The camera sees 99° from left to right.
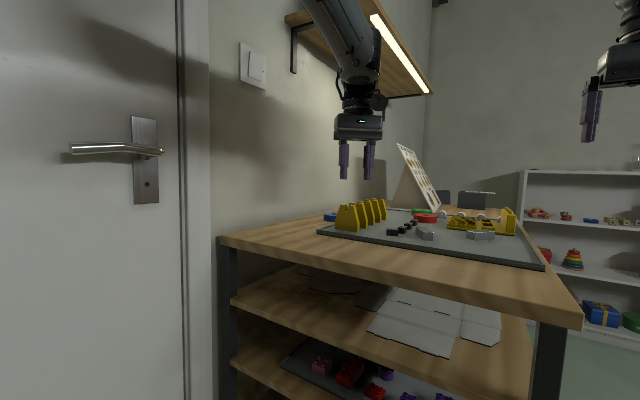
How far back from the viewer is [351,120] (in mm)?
555

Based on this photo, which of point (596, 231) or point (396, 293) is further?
point (596, 231)

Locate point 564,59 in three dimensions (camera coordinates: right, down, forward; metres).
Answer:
(1.701, -0.977, 1.904)

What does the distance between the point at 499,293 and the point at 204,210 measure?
527 millimetres

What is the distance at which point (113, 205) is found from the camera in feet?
1.457

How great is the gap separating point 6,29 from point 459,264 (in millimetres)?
699

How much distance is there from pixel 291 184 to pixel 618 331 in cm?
223.0

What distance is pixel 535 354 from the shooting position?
32.9 cm

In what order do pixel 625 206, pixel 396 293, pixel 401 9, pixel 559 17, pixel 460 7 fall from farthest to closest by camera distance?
pixel 460 7 > pixel 559 17 > pixel 625 206 > pixel 401 9 > pixel 396 293

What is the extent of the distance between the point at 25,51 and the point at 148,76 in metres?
0.150

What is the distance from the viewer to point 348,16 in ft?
1.196

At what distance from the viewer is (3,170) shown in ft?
1.117

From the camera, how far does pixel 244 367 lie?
60.0cm

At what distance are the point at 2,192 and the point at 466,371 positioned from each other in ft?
2.189

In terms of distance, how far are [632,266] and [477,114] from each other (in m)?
1.420

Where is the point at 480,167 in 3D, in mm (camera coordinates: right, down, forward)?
(1296, -262, 2211)

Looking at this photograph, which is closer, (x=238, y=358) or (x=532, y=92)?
(x=238, y=358)

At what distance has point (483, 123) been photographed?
85.80 inches

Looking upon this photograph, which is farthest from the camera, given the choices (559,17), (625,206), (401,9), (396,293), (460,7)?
(460,7)

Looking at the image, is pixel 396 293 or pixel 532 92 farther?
pixel 532 92

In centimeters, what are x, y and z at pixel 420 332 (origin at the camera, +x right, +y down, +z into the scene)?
(18.1, 23.9, 49.3)

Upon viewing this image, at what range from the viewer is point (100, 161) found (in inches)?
16.72

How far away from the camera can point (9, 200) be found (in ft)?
1.137
